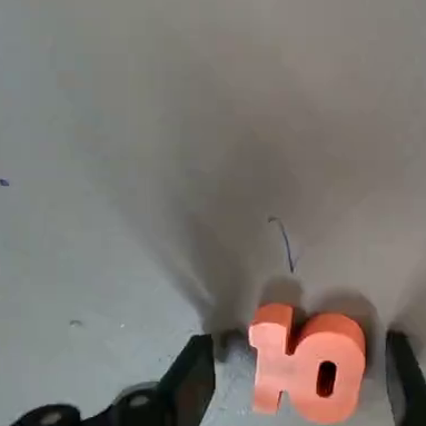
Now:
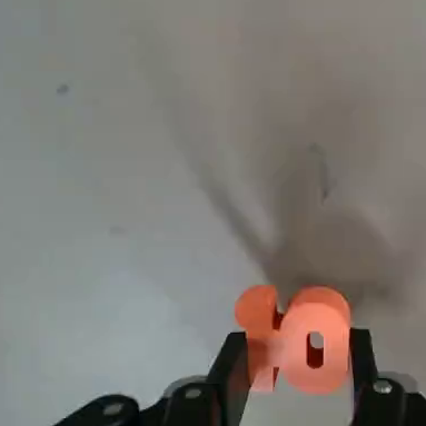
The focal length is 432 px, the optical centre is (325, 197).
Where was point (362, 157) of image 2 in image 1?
[326, 221]
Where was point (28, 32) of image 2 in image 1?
out of view
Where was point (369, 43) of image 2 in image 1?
[321, 101]
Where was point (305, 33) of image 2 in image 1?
[250, 97]
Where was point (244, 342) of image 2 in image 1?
on the gripper
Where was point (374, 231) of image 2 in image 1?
[349, 299]
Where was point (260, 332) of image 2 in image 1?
moved
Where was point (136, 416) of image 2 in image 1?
on the gripper
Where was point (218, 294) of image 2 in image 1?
hidden
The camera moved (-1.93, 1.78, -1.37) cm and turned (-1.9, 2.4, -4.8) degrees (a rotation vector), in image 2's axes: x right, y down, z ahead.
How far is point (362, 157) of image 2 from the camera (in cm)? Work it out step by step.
Same point in image 1: (326, 221)
Lens distortion: small
Without the rotation = (326, 221) rotated by (1.9, -2.4, 4.8) degrees = (307, 206)
Parallax in x = 307 - 362 = -55 px
Pixels from centre = 307 - 325 = -18 px
Depth = (focal length × move right - pixels from centre × move ahead) / parallax = (432 × (-1.93) - (-18) × (-1.37)) / (-55) = (-833.76 - 24.66) / (-55) = -858.42 / (-55) = 15.6 cm
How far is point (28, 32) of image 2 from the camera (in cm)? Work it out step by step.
Same point in image 1: out of view, so can't triangulate
Depth by eye ≈ 15.3 cm
